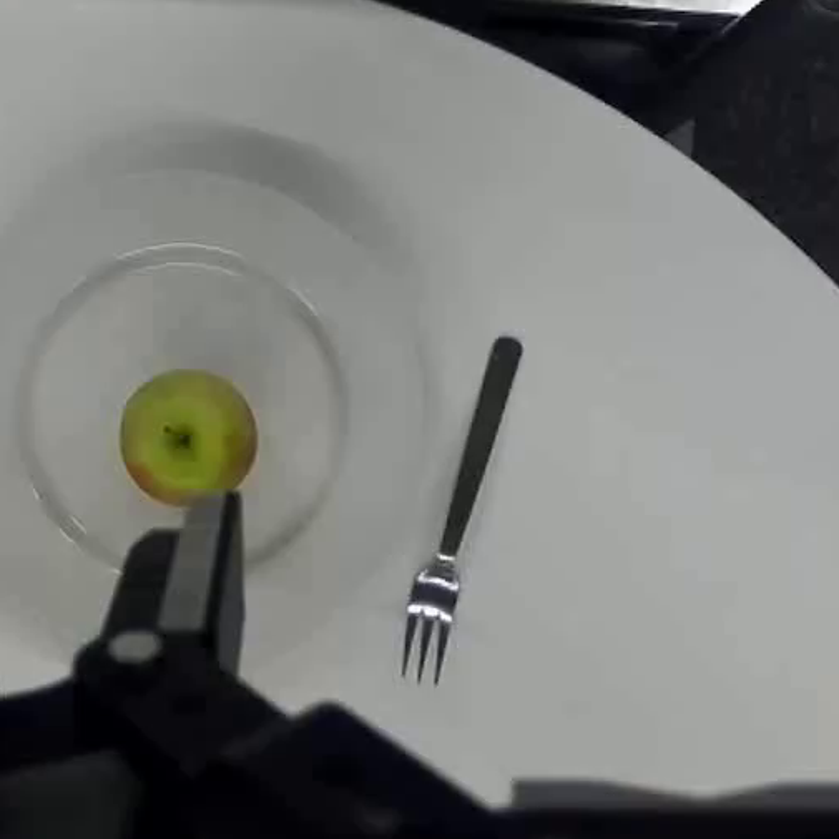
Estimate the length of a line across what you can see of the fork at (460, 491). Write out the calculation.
True size ≈ 18.7 cm
Opposite edges: (415, 675), (499, 338)
Size in the image = √((499 − 415)² + (675 − 338)²) = 347 px
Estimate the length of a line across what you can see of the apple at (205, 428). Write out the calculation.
True size ≈ 6.5 cm
Opposite edges: (122, 456), (252, 413)
Size in the image = √((252 − 122)² + (456 − 413)²) = 137 px
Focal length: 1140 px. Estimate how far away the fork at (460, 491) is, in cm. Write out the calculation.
Depth = focal length × true size / size in the image = 1140 × 18.7 / 347 = 61.4 cm
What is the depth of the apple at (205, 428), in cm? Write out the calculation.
Depth = focal length × true size / size in the image = 1140 × 6.5 / 137 = 54.1 cm
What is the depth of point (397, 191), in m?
0.604
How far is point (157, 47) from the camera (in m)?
0.604
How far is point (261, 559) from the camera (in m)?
0.603
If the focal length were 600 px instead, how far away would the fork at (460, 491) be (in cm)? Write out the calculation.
Depth = focal length × true size / size in the image = 600 × 18.7 / 347 = 32.3 cm
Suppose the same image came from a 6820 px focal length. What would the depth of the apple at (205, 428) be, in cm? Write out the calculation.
Depth = focal length × true size / size in the image = 6820 × 6.5 / 137 = 323.6 cm
